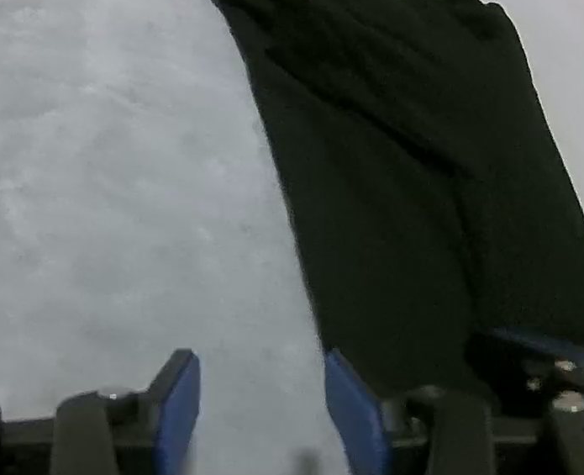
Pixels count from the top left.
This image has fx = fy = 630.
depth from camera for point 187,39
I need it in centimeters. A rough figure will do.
31

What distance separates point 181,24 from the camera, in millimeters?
320

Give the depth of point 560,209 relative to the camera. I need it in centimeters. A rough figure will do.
31

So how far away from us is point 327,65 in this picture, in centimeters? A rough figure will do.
31

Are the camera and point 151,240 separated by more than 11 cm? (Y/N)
Y

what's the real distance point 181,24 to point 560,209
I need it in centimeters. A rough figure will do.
23

